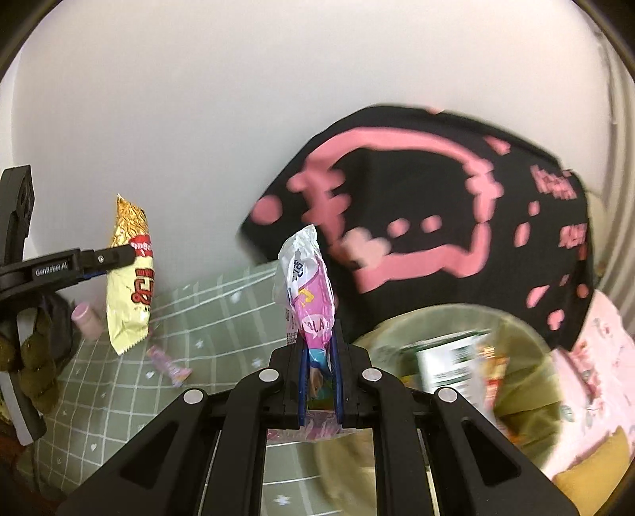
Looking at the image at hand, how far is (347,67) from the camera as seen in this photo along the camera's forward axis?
0.263m

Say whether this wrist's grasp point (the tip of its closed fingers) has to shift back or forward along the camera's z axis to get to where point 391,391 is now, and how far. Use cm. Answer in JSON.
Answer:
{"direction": "back", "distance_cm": 6.1}

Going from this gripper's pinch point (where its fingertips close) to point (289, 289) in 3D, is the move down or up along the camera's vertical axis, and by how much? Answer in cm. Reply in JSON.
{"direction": "up", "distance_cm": 2.6}

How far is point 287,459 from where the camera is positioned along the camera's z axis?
21.9 cm

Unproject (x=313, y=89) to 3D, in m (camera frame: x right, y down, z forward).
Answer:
(-0.006, -0.245, 0.275)

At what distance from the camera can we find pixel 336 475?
154mm

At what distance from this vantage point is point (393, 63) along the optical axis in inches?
10.50

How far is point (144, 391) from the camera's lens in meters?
0.269

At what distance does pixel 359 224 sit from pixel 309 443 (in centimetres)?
27.0

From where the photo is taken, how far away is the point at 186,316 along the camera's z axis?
0.361m

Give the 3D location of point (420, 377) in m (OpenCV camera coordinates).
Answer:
(0.091, 0.097, 0.186)

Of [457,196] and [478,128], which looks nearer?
[457,196]

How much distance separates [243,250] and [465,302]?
35.5 centimetres

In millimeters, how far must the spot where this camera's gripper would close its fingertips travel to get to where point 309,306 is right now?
32

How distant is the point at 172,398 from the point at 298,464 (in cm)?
19.8

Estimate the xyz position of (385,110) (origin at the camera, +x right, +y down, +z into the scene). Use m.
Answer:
(0.097, -0.225, 0.293)

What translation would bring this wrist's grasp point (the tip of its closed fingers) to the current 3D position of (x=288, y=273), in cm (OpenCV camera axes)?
(-1.4, -3.3, -2.0)

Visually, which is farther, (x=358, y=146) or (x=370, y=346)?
(x=358, y=146)

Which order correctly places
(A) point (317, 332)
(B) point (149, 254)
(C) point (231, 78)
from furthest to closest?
1. (C) point (231, 78)
2. (B) point (149, 254)
3. (A) point (317, 332)

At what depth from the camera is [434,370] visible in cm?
18.2

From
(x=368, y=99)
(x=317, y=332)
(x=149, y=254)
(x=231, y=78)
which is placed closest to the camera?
(x=317, y=332)

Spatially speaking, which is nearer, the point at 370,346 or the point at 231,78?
the point at 370,346

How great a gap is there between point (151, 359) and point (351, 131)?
1.507ft

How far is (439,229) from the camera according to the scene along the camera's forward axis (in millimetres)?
280

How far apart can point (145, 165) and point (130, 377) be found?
333 mm

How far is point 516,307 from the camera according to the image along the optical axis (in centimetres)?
38.7

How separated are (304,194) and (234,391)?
11.29 inches
